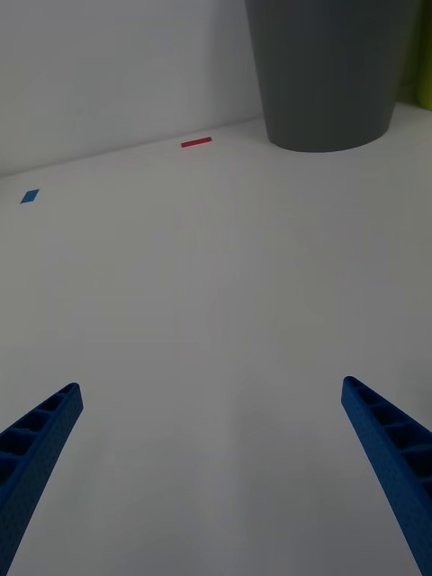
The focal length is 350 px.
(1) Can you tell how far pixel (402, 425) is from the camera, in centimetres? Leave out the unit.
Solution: 10.7
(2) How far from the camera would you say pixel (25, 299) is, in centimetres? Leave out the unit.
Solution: 32.0
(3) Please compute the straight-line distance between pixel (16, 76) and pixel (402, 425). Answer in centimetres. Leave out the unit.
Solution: 62.1
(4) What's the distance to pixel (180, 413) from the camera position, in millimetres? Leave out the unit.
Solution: 211
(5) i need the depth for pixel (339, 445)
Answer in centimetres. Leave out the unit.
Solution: 18.1
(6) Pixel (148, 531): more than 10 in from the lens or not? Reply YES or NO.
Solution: NO
